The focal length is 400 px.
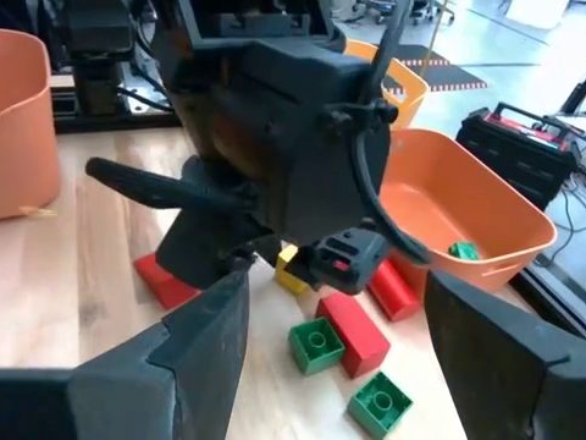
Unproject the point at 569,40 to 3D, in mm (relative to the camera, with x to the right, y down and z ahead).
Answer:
(2970, -1921, 4156)

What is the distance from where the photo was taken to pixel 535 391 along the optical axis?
60 mm

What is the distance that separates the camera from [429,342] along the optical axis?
1.119 ft

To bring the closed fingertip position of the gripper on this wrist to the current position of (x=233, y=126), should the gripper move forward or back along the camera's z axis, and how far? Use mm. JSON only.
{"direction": "forward", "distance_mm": 67}

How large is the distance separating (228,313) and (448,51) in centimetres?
439.8

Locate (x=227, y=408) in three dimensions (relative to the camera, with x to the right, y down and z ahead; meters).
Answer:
(-0.014, 0.042, 0.087)

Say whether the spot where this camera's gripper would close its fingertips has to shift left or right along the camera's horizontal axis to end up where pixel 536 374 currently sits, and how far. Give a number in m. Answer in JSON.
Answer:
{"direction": "right", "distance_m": 0.025}

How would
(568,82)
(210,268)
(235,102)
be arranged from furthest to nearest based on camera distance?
(568,82), (210,268), (235,102)

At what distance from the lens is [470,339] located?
0.08m

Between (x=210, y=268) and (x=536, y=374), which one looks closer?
(x=536, y=374)

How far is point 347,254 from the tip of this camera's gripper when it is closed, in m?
0.13

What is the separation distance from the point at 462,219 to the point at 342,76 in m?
0.36

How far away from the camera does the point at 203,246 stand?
0.756 feet

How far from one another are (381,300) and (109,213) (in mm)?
286

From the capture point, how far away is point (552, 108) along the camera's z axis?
3.08m

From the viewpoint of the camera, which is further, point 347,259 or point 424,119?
point 424,119

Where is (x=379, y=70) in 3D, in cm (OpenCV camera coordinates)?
(3.3, -5.7, 15.0)

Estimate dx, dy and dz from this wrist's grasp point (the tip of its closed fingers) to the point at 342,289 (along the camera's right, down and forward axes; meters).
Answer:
(0.018, 0.023, 0.129)

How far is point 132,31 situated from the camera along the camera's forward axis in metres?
0.46

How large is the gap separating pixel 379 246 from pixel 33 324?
26.8 centimetres

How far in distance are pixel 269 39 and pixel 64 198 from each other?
33.7cm

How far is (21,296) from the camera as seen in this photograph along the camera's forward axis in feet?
1.05

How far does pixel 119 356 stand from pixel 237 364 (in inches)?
1.36

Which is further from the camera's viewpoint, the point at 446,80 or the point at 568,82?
the point at 568,82

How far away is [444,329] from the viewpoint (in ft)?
0.30

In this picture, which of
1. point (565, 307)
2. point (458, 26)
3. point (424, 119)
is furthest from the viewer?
point (458, 26)

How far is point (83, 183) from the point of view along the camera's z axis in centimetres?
43.7
